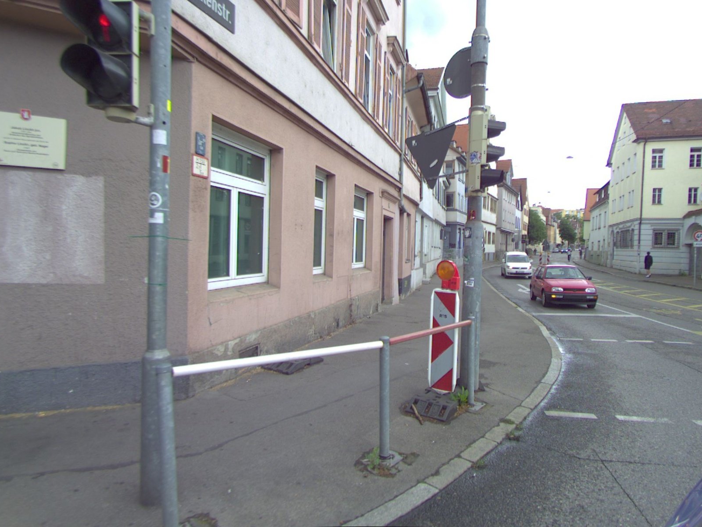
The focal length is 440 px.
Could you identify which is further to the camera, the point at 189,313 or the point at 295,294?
the point at 295,294

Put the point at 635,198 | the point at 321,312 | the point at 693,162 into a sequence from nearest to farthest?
the point at 321,312 → the point at 693,162 → the point at 635,198

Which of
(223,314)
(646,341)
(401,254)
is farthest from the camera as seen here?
(401,254)

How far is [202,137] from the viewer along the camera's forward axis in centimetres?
434

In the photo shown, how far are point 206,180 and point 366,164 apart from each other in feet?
17.9

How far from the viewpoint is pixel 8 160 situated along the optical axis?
364cm

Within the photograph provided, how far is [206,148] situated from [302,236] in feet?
8.28

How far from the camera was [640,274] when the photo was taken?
33.5 meters

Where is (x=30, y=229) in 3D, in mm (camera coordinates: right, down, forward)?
(-2661, -268, 3742)

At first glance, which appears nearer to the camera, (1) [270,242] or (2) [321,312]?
(1) [270,242]

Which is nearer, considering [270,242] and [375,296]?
[270,242]

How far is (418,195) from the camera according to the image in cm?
1834

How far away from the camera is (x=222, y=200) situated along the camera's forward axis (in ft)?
17.0

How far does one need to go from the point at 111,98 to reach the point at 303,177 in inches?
172

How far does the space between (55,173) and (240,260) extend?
2196 mm

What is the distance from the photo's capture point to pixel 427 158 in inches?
226

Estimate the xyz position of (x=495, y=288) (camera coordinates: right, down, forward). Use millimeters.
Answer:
(6739, 1140, 20122)

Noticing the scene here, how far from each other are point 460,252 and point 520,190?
41364 millimetres

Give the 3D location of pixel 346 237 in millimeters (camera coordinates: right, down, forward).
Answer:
(-83, -509, 8819)

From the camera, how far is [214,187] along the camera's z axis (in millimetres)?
4966

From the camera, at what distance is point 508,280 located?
85.6 ft

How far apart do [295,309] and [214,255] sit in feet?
6.12

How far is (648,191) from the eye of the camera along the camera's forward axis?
35.0m
